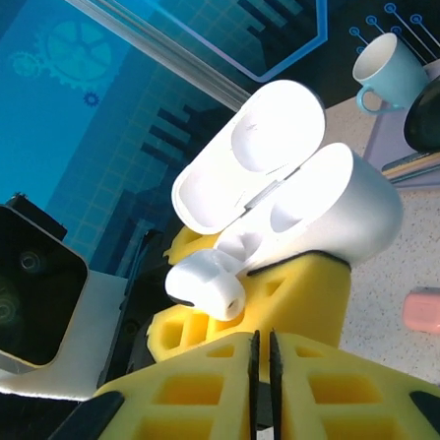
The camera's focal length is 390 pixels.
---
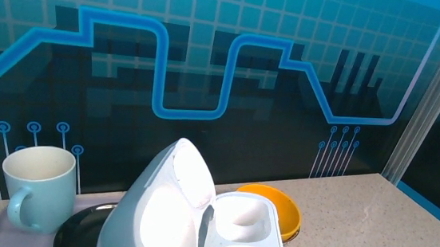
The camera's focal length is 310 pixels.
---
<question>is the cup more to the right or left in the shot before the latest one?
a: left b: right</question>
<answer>b</answer>
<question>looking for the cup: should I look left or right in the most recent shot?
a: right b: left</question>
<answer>b</answer>
